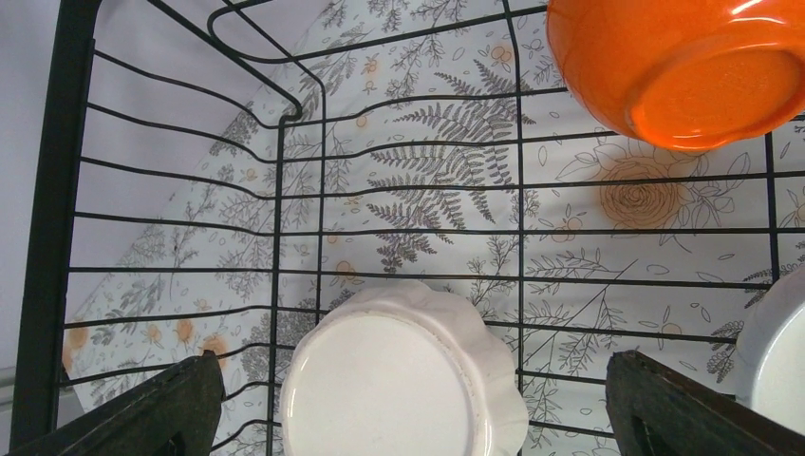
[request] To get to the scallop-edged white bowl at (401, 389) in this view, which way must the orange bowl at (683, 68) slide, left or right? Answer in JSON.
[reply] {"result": "left"}
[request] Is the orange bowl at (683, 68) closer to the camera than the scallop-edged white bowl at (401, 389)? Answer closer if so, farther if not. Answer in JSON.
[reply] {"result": "closer"}
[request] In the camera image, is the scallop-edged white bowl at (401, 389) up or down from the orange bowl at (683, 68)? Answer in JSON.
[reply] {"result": "down"}
